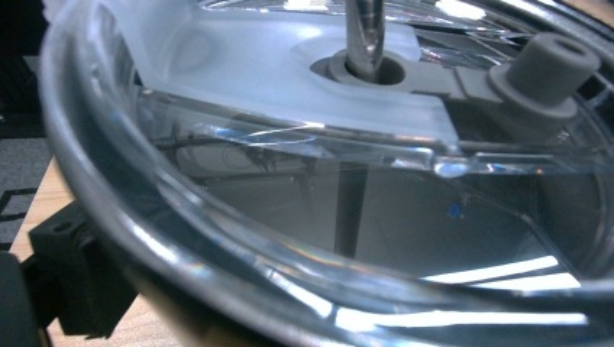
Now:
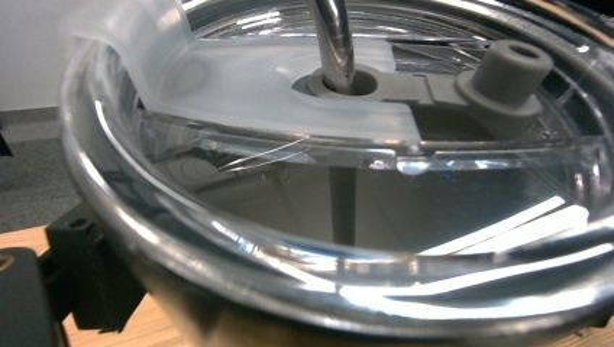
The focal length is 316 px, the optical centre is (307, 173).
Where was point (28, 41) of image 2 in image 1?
out of view
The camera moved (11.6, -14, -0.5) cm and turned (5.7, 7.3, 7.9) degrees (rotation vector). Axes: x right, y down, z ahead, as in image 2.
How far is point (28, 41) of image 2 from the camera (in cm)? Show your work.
Same point in image 1: out of view, so can't triangulate
Depth by eye ≈ 125.5 cm
